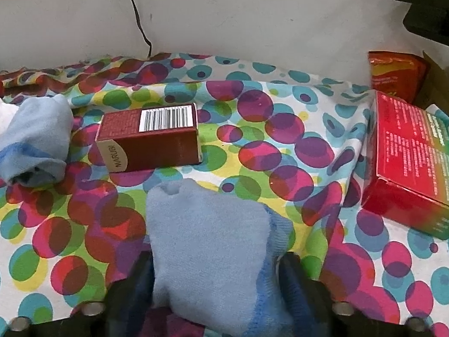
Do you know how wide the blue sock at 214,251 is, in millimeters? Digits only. 50
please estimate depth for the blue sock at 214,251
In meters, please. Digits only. 0.099
